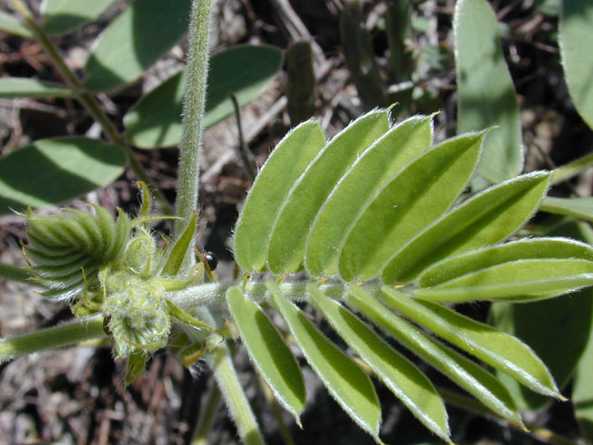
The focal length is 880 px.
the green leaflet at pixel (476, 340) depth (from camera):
93 millimetres
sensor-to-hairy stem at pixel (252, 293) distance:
106 millimetres
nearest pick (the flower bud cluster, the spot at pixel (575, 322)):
the flower bud cluster
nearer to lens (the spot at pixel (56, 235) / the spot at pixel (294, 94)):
the spot at pixel (56, 235)
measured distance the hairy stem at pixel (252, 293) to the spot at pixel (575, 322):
50 millimetres
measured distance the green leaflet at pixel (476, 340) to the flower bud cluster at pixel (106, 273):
40 millimetres
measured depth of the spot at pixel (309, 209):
103 millimetres
